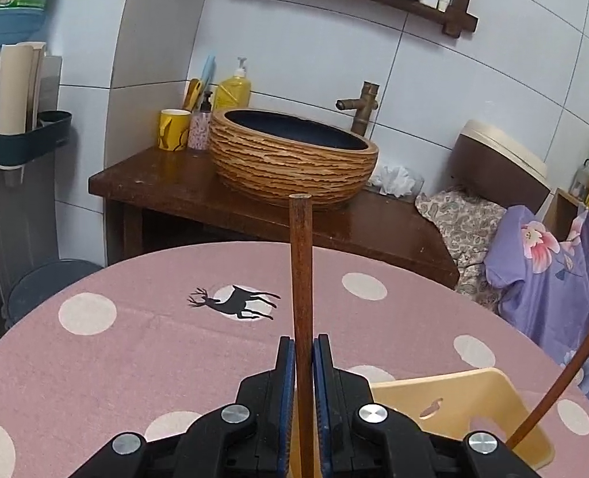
the point at (91,330) distance to camera	32.1 centimetres
line length the point at (208,194) to the point at (138,290)	32.9 centimetres
the point at (279,61) to the point at (543,319) dist	94.8 centimetres
